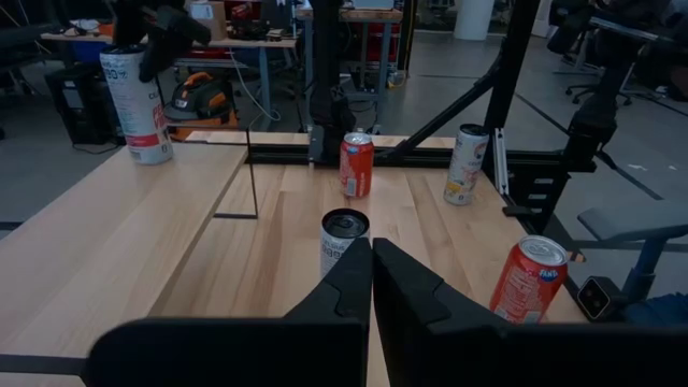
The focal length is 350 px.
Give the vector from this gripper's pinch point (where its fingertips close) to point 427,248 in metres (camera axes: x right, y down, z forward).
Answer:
(0.129, 0.070, 0.490)

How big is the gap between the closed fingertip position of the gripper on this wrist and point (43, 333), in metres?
0.311

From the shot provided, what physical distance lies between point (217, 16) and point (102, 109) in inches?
48.03

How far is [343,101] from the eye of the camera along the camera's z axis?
0.758 meters

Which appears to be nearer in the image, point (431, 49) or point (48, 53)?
point (48, 53)

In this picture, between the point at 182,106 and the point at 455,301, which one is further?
the point at 182,106

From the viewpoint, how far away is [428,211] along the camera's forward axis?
693 millimetres

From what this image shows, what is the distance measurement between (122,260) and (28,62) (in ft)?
13.816

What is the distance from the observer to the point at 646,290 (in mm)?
880

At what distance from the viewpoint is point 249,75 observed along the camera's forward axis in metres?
3.506

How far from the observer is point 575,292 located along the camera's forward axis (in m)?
0.526

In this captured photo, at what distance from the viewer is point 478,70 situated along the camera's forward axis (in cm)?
485.2

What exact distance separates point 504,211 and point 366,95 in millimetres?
2644

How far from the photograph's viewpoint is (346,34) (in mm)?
3416

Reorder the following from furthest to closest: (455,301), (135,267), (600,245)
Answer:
(600,245) → (135,267) → (455,301)

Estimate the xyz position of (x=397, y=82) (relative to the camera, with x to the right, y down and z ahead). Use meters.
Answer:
(0.615, -1.388, 4.198)

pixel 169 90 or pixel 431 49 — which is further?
pixel 431 49

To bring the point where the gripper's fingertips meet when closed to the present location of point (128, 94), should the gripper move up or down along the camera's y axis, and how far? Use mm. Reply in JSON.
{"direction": "up", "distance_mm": 152}

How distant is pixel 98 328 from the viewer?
279 millimetres

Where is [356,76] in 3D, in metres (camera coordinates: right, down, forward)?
(0.103, -1.226, 3.543)

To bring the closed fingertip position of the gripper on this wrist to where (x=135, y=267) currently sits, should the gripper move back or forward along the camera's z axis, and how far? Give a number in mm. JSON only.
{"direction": "forward", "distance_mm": 228}

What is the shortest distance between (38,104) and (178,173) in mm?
4266

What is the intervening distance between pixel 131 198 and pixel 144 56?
7.01 inches

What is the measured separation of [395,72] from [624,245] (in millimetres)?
2941

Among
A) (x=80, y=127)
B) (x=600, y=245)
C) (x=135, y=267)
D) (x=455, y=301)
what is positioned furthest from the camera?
(x=80, y=127)

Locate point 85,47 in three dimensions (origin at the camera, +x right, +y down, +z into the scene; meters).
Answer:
(-2.194, -1.257, 2.896)

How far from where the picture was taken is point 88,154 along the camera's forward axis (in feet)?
8.805
